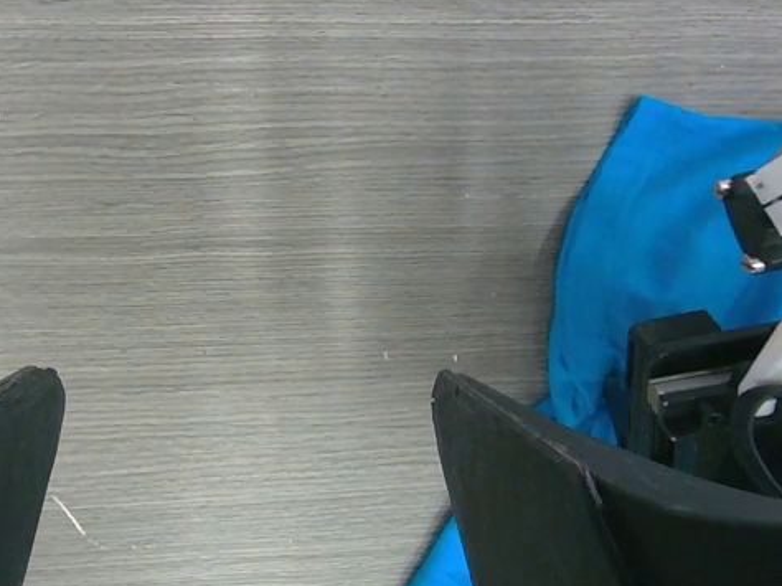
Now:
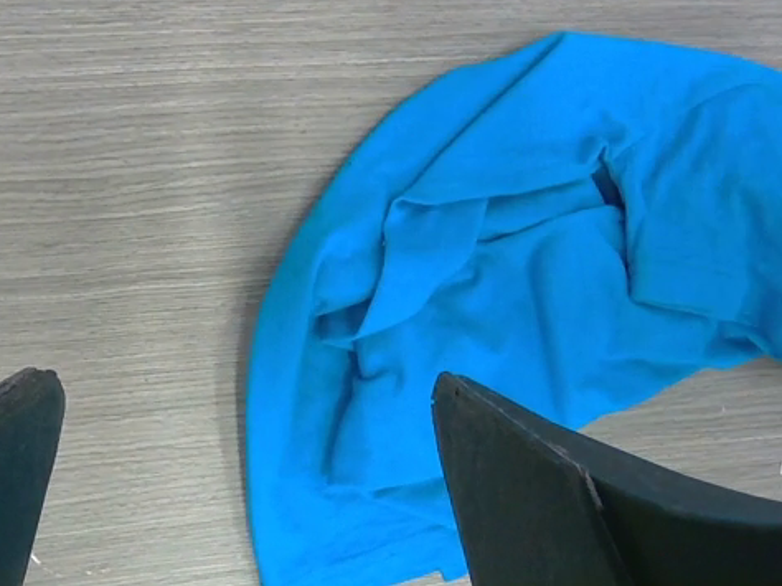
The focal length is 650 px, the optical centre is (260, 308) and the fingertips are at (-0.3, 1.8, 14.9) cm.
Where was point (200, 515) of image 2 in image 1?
[252, 496]
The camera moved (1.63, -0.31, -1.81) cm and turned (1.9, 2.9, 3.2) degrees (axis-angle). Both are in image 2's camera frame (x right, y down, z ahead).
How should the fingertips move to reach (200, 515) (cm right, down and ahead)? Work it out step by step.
Match in image 1: (252, 496)
Lens distortion: small
Corrected for the turn = (252, 496) rotated by (-1.9, -2.9, -3.2) degrees = (230, 521)
Disparity in x = 230 - 200 = 30 px
Pixels from centre = 230 - 260 = -30 px
Depth = (focal length * move right - pixels from centre * move ahead) / disparity = (650 * 1.63 - (-30) * (-1.81)) / 30 = (1059.5 - 54.3) / 30 = 1005.2 / 30 = 33.5 cm
Right of the camera = (x - centre x) * depth / focal length = (200 - 260) * 33.5 / 650 = -3.1 cm
Down from the camera = (y - centre y) * depth / focal length = (515 - 308) * 33.5 / 650 = 10.7 cm
From the fingertips = (right, down, depth) - fingertips = (-3.1, 10.7, 33.5) - (-0.3, 1.8, 14.9) = (-2.8, 8.9, 18.6) cm
Between the fingers? no
